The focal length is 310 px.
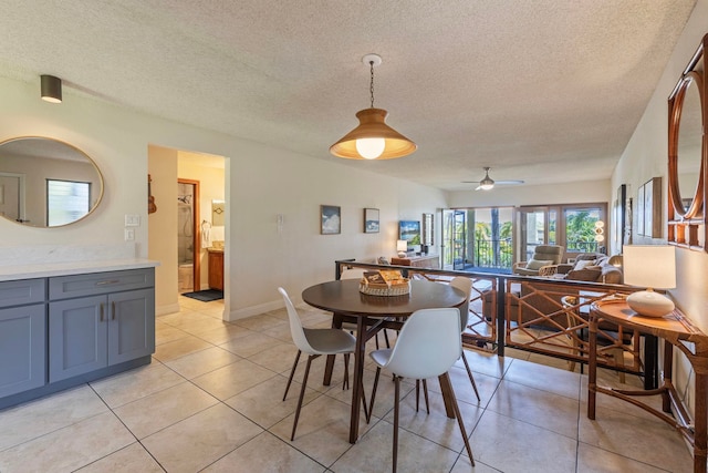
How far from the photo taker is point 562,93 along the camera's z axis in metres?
2.73

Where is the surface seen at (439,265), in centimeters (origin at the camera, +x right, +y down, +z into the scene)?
(239, 80, 877)

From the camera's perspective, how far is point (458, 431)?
6.12 ft

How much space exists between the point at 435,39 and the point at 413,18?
0.26m

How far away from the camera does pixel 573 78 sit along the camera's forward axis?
8.03ft

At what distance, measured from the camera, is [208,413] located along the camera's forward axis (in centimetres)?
207

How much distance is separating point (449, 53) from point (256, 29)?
4.08 ft

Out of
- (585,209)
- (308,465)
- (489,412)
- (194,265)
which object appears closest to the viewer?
(308,465)

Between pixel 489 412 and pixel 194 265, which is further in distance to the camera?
pixel 194 265

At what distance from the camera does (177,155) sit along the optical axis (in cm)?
453

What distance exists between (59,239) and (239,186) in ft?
6.19

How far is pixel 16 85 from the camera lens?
250cm

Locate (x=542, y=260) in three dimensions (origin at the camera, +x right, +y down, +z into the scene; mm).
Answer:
(4243, 547, 7062)

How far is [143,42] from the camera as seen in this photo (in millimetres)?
1999

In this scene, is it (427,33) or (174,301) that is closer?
(427,33)

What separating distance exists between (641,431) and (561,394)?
46 cm

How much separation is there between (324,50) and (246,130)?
205cm

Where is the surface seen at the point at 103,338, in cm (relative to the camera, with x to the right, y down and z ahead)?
(-198, 81, 249)

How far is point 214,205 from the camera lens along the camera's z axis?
239 inches

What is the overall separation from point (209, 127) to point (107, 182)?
1.23 m

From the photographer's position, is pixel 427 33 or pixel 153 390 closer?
pixel 427 33

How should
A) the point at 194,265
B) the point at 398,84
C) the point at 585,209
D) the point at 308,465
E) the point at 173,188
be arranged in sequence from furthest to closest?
1. the point at 585,209
2. the point at 194,265
3. the point at 173,188
4. the point at 398,84
5. the point at 308,465

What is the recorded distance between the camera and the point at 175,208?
4.39 m
